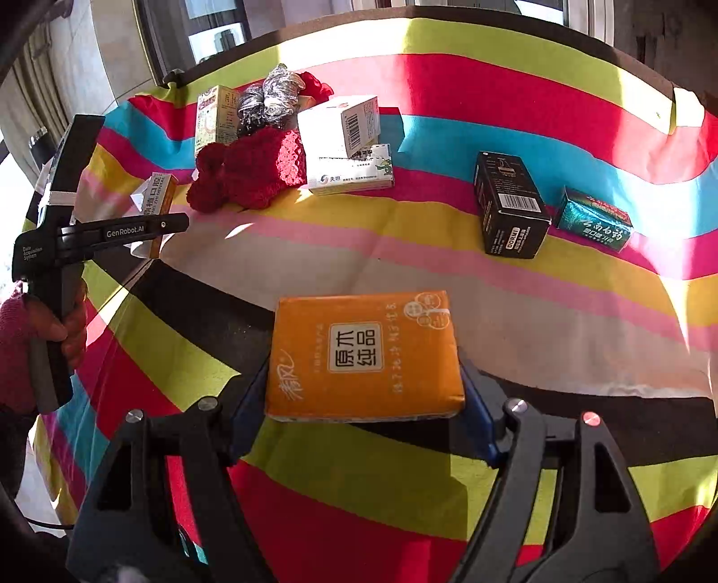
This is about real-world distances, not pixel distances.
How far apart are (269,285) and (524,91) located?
31.8 cm

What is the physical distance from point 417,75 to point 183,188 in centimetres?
37.3

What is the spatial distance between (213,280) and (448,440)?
0.694ft

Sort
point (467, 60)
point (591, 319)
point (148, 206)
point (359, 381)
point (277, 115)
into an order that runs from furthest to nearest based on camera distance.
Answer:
point (277, 115)
point (467, 60)
point (148, 206)
point (591, 319)
point (359, 381)

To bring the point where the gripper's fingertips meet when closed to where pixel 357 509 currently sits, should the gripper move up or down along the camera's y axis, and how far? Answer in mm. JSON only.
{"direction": "down", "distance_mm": 77}

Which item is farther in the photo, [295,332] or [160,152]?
[160,152]

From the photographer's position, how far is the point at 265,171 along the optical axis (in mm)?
279

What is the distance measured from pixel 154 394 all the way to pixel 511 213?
0.948 feet

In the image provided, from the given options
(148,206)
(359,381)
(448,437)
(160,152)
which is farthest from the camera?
(160,152)

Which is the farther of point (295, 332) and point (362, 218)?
point (362, 218)

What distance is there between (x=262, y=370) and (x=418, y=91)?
0.314 metres

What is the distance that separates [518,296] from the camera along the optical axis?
167 mm

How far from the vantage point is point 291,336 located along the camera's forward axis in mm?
105

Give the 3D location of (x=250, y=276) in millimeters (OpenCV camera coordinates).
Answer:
(-91, -2, 208)

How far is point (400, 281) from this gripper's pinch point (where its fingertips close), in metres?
0.072

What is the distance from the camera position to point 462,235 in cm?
21.0

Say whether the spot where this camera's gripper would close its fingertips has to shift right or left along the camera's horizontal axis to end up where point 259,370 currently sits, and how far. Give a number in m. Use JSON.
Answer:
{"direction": "left", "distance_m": 0.041}

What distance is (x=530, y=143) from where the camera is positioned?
0.770 ft

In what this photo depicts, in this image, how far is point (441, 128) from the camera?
26.8 centimetres

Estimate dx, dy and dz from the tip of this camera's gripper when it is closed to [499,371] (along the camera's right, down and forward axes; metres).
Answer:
(0.076, 0.016, 0.008)

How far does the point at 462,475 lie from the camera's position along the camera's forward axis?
0.106 metres

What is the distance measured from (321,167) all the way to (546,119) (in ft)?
0.836

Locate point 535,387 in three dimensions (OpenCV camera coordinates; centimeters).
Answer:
(9.8, 6.2, 12.7)

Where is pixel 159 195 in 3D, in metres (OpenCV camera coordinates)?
(-0.174, -0.072, 0.181)

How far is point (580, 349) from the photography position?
0.441 feet

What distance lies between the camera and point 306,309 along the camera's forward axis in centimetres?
11.1

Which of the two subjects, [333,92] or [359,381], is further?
[333,92]
